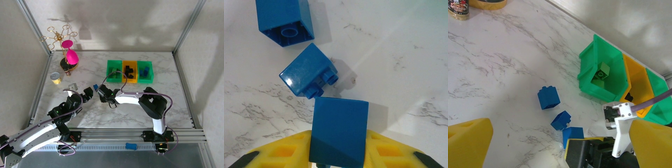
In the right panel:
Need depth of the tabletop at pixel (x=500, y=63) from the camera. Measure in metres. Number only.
0.300
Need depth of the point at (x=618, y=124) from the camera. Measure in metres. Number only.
0.184
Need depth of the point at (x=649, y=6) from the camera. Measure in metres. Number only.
0.513
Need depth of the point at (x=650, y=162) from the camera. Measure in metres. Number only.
0.078
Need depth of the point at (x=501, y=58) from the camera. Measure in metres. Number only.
0.305
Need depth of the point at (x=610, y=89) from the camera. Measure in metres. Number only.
0.415
